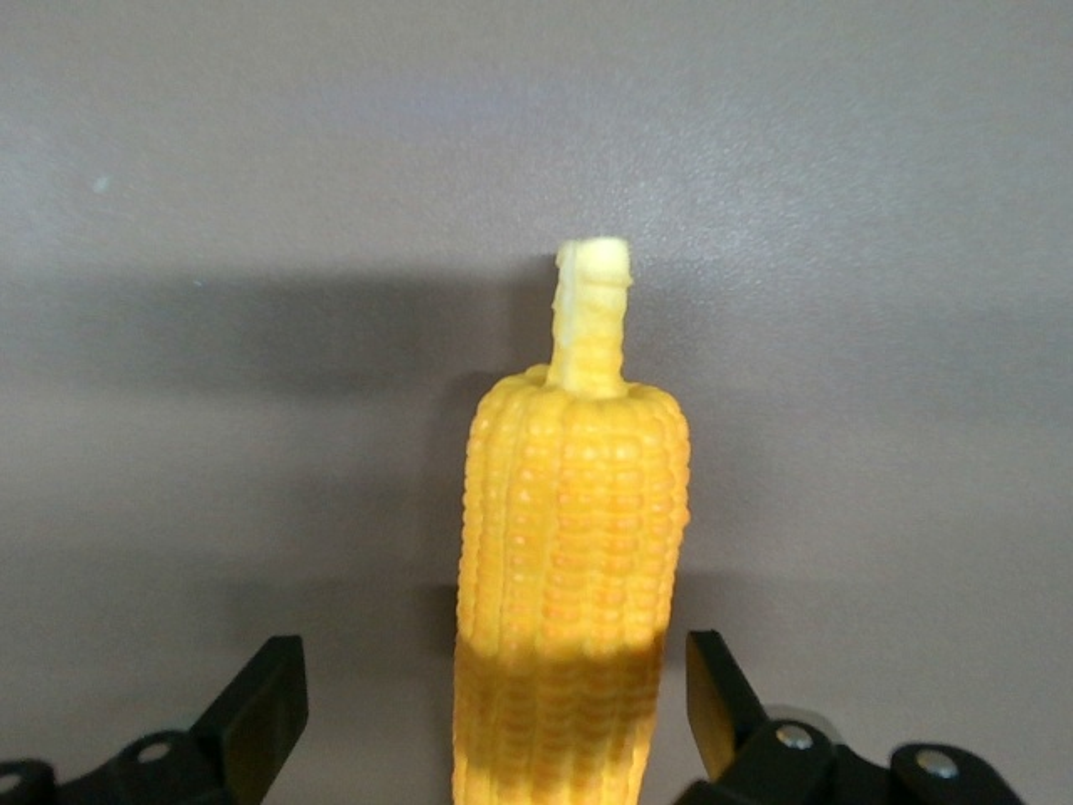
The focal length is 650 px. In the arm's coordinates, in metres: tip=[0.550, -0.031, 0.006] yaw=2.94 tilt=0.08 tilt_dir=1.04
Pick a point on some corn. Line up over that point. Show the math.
Corn: pixel (575, 520)
Where the gripper would land: (497, 641)
Offset right in the picture ≈ 0.018 m
Offset up in the picture ≈ 0.046 m
Picture right, in the arm's axes = (cos(yaw), sin(yaw)) = (cos(2.94), sin(2.94)) = (-0.980, 0.200)
Picture up, in the arm's axes = (-sin(yaw), cos(yaw)) = (-0.200, -0.980)
Move = offset right × picture right + offset up × picture up = 0.018 × (-0.980, 0.200) + 0.046 × (-0.200, -0.980) = (-0.027, -0.041) m
New position = tip + move = (0.550, -0.031) + (-0.027, -0.041) = (0.523, -0.072) m
Distance to move = √((-0.027)² + (-0.041)²) = 0.049 m
Lined up already (within 0.02 m)? 0.049 ≥ 0.02, so no
